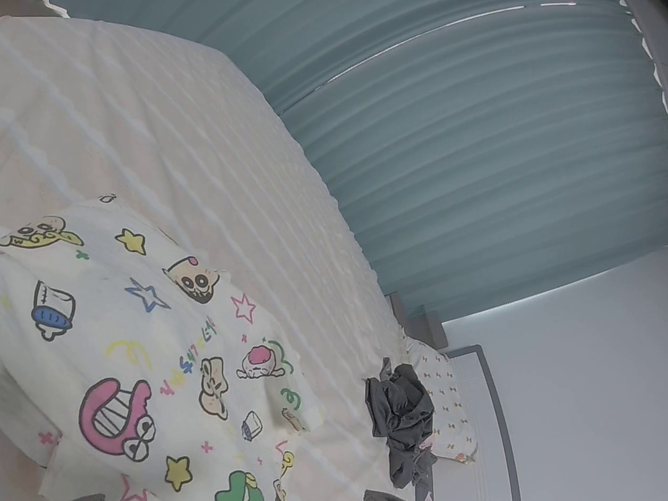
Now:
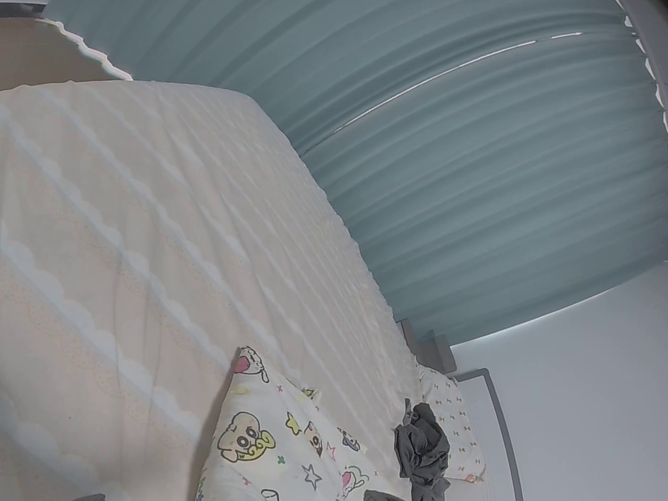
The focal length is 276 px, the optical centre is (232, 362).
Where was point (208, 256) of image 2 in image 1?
[98, 125]
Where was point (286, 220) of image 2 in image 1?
[231, 139]
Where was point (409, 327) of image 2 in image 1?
[398, 302]
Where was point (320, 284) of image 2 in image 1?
[269, 202]
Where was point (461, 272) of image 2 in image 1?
[452, 241]
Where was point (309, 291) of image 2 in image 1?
[248, 199]
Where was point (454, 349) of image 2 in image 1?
[446, 325]
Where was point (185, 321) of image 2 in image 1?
[41, 161]
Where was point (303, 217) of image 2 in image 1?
[259, 147]
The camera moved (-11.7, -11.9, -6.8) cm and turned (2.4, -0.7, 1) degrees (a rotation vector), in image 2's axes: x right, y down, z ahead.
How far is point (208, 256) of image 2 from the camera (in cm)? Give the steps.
Same point in image 1: (98, 125)
Lens distortion: too large to triangulate
Depth by eye: about 29.7 cm
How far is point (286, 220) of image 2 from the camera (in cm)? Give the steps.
Same point in image 1: (231, 139)
Lens distortion: too large to triangulate
Depth by eye: about 53.4 cm
